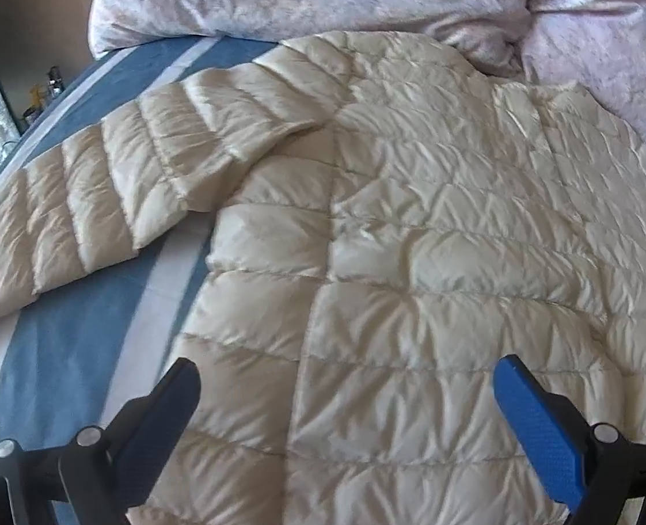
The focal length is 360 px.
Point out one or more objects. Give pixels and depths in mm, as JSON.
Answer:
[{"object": "puffer jacket", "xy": [437, 290], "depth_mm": 190}, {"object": "sleeve", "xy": [62, 215], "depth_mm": 220}]

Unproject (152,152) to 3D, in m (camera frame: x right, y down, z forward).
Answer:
(-0.127, -0.081, 0.233)

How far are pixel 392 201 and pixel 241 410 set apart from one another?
154 millimetres

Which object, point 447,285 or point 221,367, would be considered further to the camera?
point 447,285

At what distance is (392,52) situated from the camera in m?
0.327

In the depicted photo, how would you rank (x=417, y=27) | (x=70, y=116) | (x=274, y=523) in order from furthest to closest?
1. (x=417, y=27)
2. (x=70, y=116)
3. (x=274, y=523)

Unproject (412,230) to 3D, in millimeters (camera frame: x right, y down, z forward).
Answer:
(54, -20, 211)

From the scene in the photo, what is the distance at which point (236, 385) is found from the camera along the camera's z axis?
6.21 inches

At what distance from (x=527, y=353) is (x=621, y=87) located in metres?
0.441

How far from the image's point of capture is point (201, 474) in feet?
0.443

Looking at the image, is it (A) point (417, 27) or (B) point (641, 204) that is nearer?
(B) point (641, 204)

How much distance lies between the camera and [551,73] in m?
0.354

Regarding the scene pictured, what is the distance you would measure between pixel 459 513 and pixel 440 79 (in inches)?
14.11

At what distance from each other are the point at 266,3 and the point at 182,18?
0.378 feet

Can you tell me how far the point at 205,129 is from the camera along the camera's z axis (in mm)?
248

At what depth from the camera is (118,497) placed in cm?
5.3

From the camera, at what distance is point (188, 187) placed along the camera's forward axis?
21.1 cm

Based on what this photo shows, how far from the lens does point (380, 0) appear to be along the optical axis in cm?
33.9
